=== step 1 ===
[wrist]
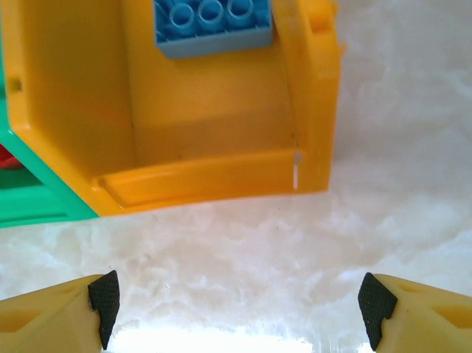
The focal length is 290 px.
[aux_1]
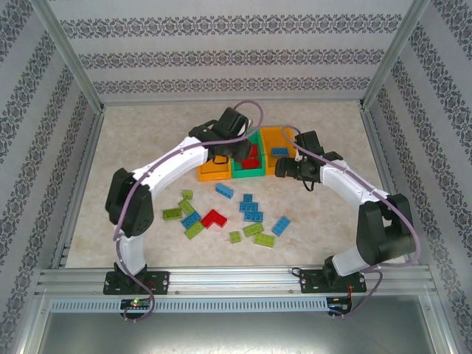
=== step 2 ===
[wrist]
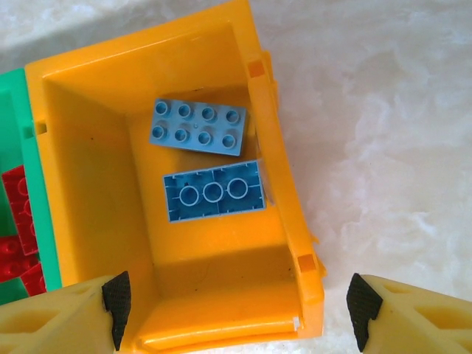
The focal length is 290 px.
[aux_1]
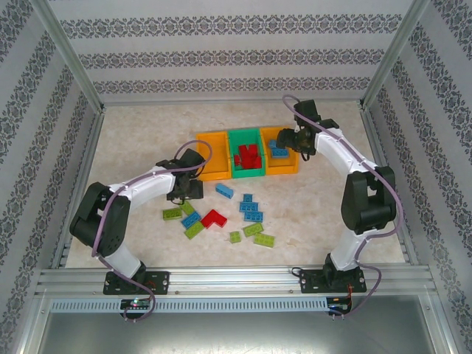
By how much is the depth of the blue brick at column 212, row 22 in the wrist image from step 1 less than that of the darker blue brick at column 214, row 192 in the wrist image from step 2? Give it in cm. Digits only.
3.3
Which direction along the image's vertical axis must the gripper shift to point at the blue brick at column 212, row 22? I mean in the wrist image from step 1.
up
